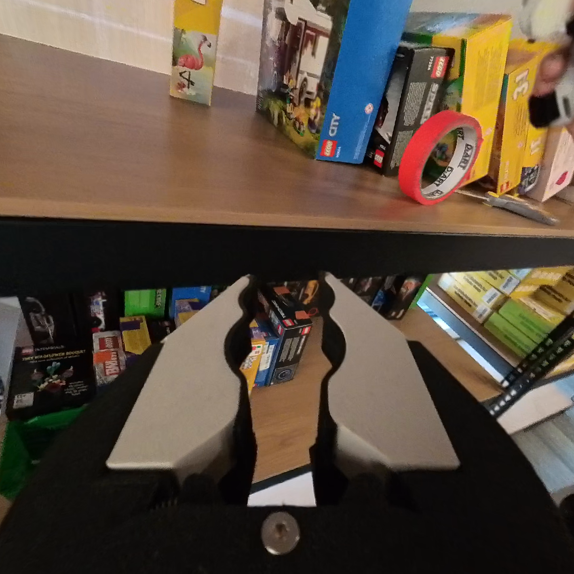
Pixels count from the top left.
The z-distance from the camera to the spot at pixel 13,134 is 250 mm.
The spot at pixel 292,370 has a depth from the camera of 754 mm.
Relative to the camera, the spot at pixel 424,402 sits at a depth of 74 mm.
Along the depth axis, the spot at pixel 366,82 lies beyond the spot at pixel 364,345 by 308 mm.
